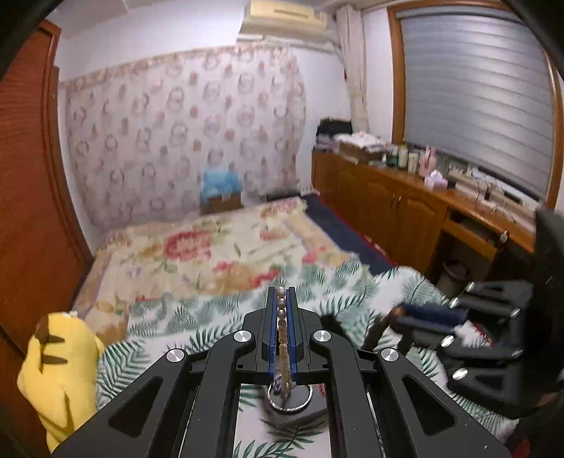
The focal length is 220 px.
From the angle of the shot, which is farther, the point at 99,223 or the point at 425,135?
the point at 99,223

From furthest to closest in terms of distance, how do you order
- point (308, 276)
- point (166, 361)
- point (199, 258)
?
1. point (199, 258)
2. point (308, 276)
3. point (166, 361)

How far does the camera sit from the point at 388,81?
1.401m

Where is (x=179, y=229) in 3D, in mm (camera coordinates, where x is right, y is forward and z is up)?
(-607, 1194, 62)

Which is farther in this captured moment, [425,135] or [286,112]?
[286,112]

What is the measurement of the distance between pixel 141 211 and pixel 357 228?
199.4 centimetres

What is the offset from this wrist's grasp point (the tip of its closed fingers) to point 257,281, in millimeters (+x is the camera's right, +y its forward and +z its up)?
(-96, 704, -127)

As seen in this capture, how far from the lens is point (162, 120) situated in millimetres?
1451

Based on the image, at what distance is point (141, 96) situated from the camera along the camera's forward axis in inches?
49.16

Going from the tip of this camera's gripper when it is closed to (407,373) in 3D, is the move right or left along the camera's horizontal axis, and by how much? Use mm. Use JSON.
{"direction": "right", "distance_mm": 42}

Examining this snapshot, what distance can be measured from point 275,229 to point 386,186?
34.87 inches

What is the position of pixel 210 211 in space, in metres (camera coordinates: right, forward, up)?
(-0.620, 1.812, 0.244)

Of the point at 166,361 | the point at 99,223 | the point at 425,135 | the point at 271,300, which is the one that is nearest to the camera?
the point at 166,361

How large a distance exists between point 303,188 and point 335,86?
4.019 feet

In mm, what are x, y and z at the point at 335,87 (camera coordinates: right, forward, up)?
(580, 1859, 1638)

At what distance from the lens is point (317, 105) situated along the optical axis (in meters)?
1.918

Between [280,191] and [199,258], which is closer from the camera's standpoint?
[199,258]

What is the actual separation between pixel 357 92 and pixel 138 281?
2288mm

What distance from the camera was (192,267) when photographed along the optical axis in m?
0.912

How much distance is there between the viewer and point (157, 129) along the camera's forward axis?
146.6 centimetres

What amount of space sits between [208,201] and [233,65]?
129.5 cm

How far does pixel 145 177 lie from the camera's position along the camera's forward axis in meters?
1.613

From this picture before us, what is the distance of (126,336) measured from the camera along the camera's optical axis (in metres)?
0.552

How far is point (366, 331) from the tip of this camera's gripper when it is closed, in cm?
27.0

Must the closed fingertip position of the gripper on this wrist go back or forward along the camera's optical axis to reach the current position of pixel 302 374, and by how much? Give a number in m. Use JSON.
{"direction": "back", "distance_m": 0.065}

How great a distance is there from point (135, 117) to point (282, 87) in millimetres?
1377

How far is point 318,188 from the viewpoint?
225.8 centimetres
